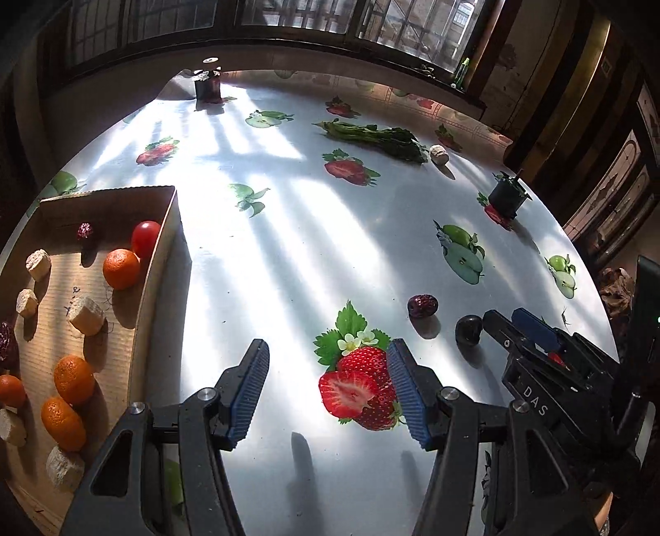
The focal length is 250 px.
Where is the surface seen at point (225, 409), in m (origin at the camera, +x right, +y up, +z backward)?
(-0.034, -0.043, -0.070)

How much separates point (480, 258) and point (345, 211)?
17.4 centimetres

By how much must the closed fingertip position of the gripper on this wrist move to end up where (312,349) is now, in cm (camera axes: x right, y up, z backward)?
(-1.1, -1.4, -3.6)

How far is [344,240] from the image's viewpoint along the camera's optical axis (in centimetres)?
22.9

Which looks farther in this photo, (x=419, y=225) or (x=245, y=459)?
(x=419, y=225)

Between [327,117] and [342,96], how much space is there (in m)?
0.12

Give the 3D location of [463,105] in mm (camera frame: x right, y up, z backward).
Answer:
(699, 893, -953)

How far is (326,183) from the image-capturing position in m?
0.28

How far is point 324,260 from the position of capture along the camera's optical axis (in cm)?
21.1

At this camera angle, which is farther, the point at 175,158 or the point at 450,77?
the point at 450,77

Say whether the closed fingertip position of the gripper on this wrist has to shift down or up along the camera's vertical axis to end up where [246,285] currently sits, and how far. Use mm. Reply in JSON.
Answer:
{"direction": "up", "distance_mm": 29}

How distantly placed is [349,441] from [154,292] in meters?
0.16

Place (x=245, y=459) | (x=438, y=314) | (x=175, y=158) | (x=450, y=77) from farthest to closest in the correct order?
1. (x=450, y=77)
2. (x=175, y=158)
3. (x=438, y=314)
4. (x=245, y=459)

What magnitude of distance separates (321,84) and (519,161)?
122.7 cm

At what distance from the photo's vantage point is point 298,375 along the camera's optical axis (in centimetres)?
15.4

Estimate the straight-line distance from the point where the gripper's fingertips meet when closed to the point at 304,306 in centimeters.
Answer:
5.7

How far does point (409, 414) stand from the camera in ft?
0.25

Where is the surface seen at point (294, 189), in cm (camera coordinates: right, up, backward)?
(-3.6, 9.5, -25.8)

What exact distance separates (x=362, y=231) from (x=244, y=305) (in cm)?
13.2

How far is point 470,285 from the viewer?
237 mm

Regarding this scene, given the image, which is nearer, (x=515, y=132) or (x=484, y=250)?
(x=484, y=250)

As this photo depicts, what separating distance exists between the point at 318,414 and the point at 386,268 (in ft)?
0.45

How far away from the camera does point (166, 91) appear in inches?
13.99

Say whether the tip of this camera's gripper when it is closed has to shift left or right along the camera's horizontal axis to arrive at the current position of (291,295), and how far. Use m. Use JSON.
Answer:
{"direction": "left", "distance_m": 0.027}

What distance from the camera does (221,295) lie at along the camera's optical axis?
0.17 m

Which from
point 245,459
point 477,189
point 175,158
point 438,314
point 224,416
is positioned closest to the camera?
point 224,416

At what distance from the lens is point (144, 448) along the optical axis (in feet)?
0.15
